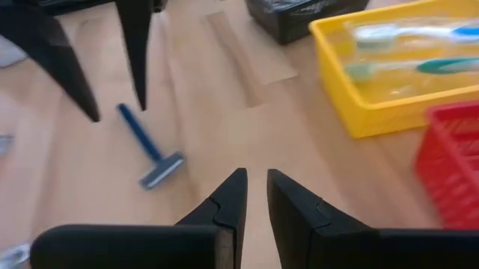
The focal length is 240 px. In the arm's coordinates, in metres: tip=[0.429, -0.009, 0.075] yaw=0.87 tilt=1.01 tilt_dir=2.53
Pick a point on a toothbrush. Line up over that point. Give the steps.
Toothbrush: at (439, 66)
Where the gripper would land: (268, 230)
Offset right in the image ≈ 0.149 m
Offset up in the image ≈ 0.112 m
Image right, in the arm's axes = (cos(yaw), sin(yaw)) = (cos(0.87), sin(0.87)) = (0.645, 0.764)
Image up, in the arm's axes = (-sin(yaw), cos(yaw)) = (-0.764, 0.645)
Move = offset right × image right + offset up × image up = 0.149 × (0.645, 0.764) + 0.112 × (-0.764, 0.645) = (0.011, 0.186) m
Target = tip + move = (0.429, -0.009) + (0.011, 0.186) = (0.440, 0.177) m
Distance to move = √(0.011² + 0.186²) = 0.186 m
Lined up already (within 0.02 m)? 0.186 ≥ 0.02, so no
